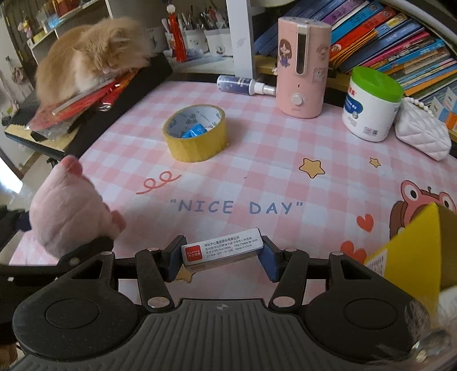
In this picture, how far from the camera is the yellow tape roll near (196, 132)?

About 270mm from the camera.

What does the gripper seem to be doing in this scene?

It seems to be holding a small white cylindrical item above a cluttered table.

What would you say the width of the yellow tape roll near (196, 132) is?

About 83mm, judging by the image.

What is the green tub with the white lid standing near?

The tub is white and its lid is green; it's near the pink cylinder.

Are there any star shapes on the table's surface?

Yes, there are.

